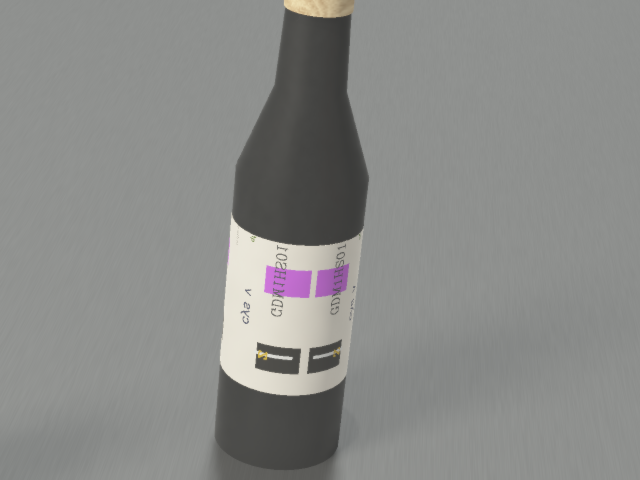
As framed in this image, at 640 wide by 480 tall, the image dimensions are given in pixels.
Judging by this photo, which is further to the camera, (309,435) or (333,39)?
(309,435)

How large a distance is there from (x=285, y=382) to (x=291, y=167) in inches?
4.06

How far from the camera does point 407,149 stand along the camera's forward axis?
1.165 metres

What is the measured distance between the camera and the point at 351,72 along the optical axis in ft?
4.305

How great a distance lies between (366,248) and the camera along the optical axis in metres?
1.002

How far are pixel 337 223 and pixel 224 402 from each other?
0.359ft

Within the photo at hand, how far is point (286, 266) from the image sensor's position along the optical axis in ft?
2.363

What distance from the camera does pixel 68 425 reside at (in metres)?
0.781

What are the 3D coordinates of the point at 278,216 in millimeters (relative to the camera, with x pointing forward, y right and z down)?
(712, -18, -10)

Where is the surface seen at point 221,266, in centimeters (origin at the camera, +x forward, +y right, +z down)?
(95.8, -5.8, 1.5)

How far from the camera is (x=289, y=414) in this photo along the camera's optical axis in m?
0.751

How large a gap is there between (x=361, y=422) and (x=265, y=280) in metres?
0.119

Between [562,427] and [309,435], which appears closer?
[309,435]

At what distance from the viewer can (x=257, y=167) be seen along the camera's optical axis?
0.713 m

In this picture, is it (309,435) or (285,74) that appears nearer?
(285,74)

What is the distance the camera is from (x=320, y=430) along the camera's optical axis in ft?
2.500

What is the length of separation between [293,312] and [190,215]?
0.304m
